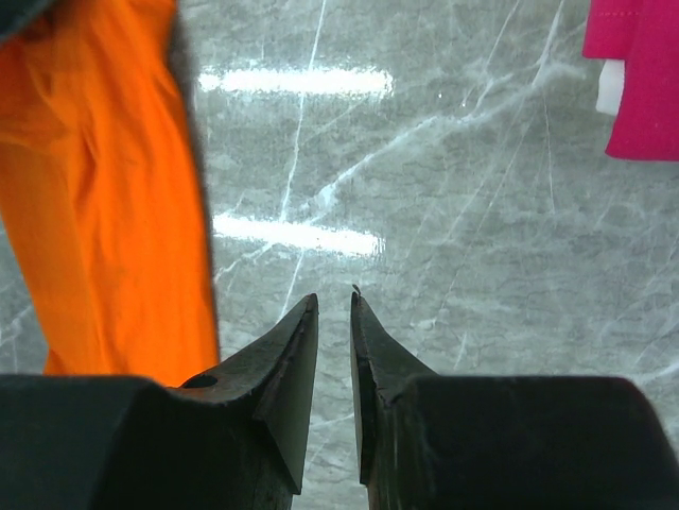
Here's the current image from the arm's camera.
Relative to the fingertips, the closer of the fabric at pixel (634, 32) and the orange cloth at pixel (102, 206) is the fabric.
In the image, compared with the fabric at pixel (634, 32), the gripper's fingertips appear lower.
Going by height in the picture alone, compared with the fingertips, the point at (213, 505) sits lower.
